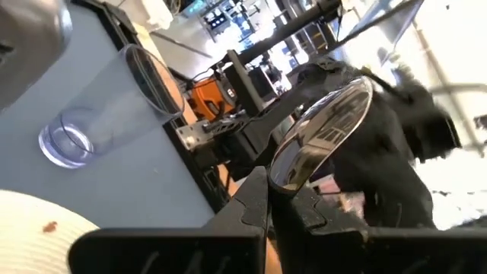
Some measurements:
The metal spoon at (323, 132) lies to the gripper's right.
